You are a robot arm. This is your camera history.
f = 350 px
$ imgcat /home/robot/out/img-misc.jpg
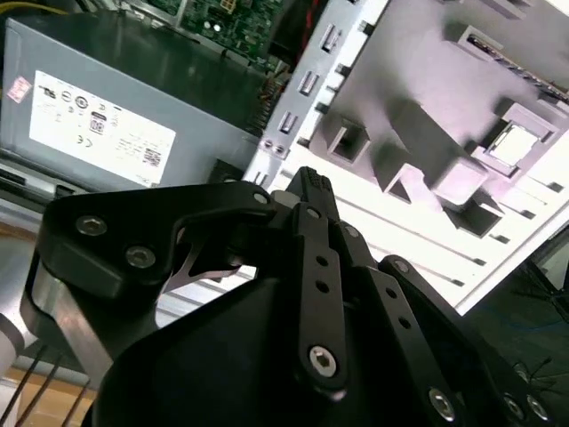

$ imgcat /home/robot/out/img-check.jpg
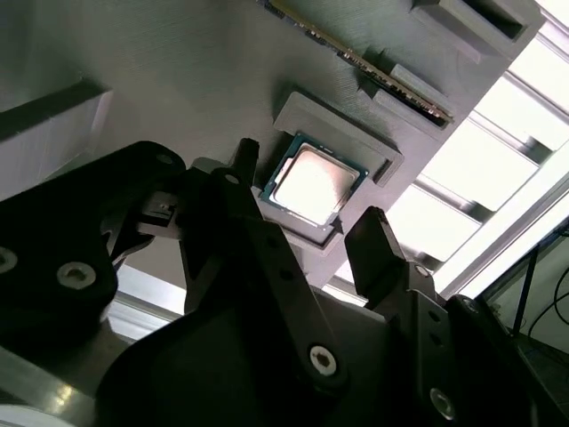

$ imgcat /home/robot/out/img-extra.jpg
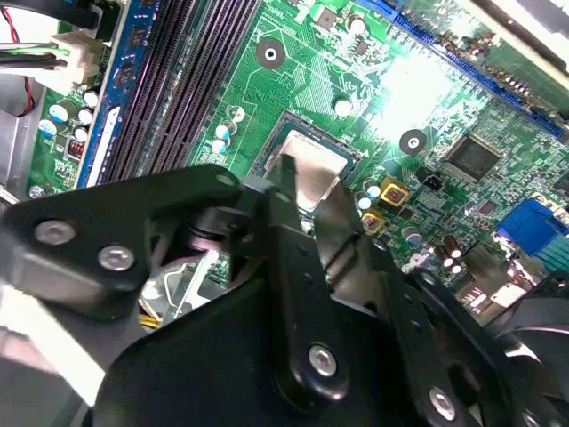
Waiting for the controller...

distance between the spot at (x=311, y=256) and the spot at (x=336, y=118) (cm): 9
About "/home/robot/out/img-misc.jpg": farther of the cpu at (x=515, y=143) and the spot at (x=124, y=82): cpu at (x=515, y=143)
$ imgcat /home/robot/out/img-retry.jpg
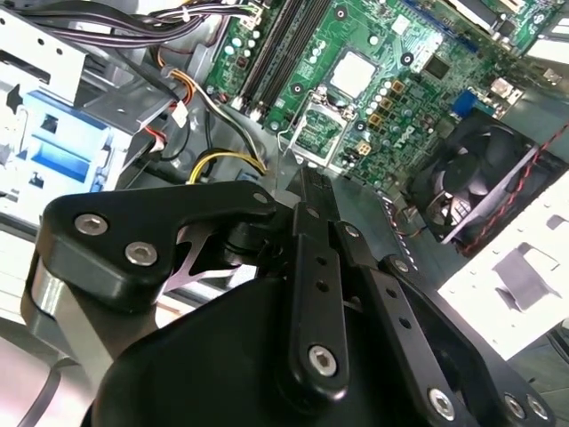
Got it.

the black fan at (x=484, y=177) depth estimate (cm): 26
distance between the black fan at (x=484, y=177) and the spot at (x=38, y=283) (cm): 28
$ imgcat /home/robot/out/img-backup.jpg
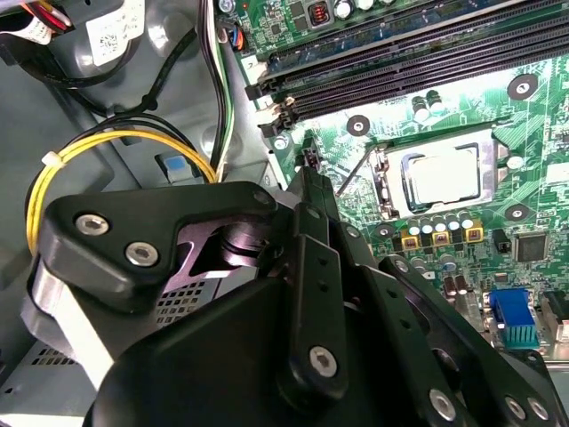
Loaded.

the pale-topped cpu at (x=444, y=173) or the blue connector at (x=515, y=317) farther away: blue connector
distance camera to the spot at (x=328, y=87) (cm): 17
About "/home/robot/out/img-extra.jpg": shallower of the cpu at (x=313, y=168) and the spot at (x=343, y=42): spot at (x=343, y=42)
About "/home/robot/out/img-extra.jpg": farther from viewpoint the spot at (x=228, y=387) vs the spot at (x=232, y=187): spot at (x=232, y=187)
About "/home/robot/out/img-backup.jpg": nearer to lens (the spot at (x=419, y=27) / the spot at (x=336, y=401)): spot at (x=336, y=401)
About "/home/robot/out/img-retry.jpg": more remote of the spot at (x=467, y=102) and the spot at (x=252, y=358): spot at (x=467, y=102)
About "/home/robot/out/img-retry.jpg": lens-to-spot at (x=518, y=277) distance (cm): 34
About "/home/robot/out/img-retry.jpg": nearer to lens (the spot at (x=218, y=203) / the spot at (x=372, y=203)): spot at (x=218, y=203)
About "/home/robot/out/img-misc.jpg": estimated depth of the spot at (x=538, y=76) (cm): 32
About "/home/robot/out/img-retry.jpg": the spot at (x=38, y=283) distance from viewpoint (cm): 8
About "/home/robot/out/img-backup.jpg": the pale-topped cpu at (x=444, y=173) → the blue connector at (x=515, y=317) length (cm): 11
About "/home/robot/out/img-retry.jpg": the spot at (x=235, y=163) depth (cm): 40
